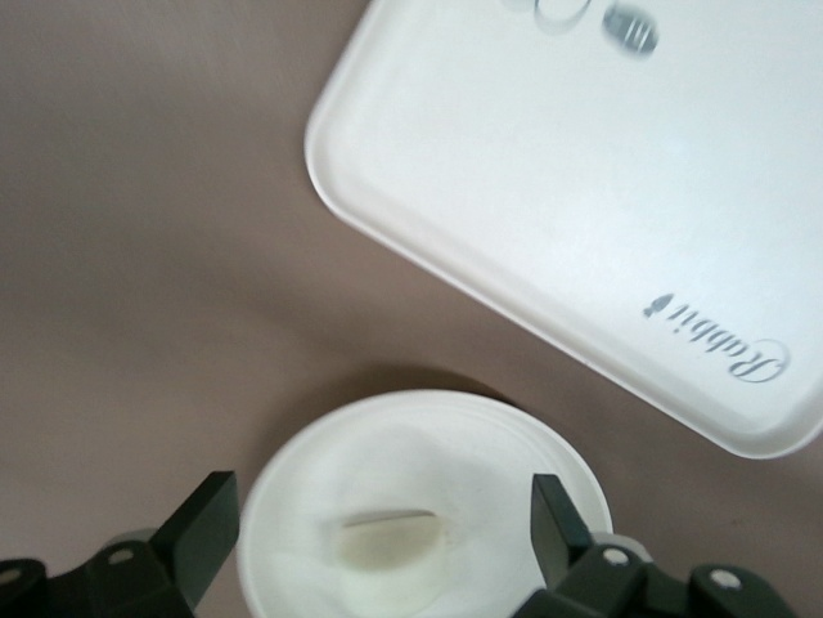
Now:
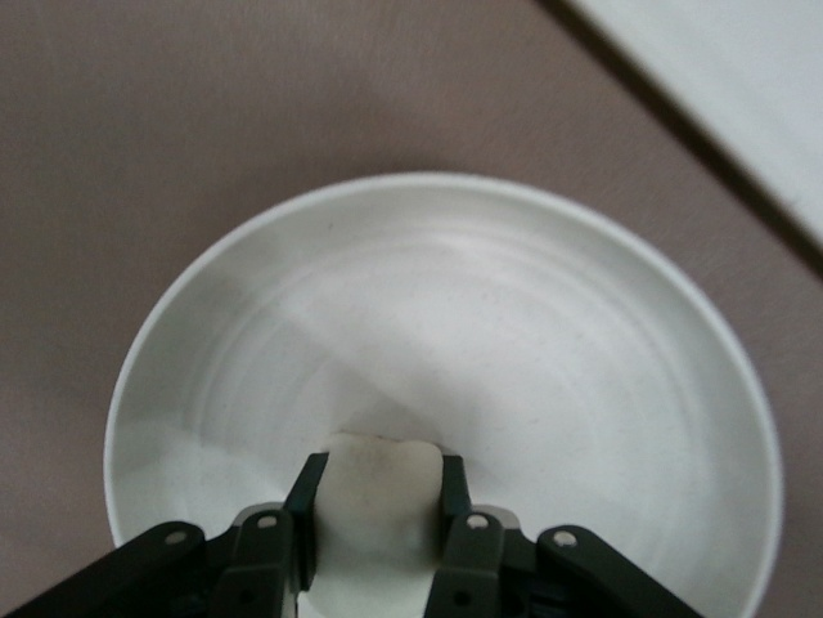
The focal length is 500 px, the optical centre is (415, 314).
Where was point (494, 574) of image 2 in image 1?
on the gripper
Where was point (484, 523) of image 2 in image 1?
on the gripper
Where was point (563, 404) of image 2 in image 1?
[490, 478]
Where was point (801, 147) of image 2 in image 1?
[586, 326]
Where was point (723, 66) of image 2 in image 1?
[536, 293]
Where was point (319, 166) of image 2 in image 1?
[325, 376]
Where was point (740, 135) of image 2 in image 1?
[553, 325]
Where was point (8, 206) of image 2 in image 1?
[141, 428]
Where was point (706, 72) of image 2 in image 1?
[528, 297]
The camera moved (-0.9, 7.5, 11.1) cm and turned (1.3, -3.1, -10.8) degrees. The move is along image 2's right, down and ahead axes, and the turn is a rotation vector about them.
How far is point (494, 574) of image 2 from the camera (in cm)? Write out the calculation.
In image 1: it moves with the camera, so can't triangulate
Depth ≈ 9.1 cm
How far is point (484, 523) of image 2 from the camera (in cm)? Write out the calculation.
In image 1: it moves with the camera, so can't triangulate
Depth ≈ 11.6 cm
